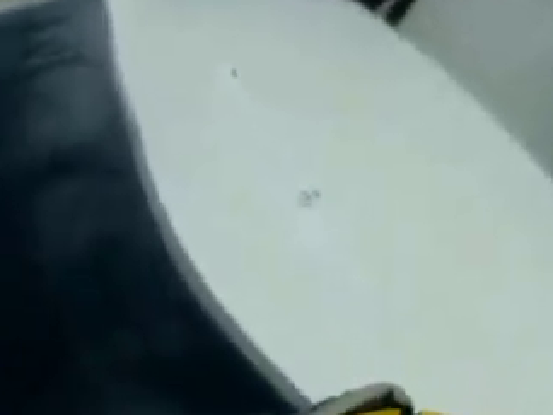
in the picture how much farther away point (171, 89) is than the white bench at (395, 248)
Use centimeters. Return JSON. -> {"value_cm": 5.7}
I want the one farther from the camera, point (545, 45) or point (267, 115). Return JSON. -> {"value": "point (545, 45)"}
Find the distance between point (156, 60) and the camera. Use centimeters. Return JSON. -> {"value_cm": 37.8}
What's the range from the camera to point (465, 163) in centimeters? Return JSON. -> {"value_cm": 44.9}
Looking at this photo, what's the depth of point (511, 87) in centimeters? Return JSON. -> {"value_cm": 197.4}
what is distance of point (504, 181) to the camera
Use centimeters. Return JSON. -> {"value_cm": 46.1}
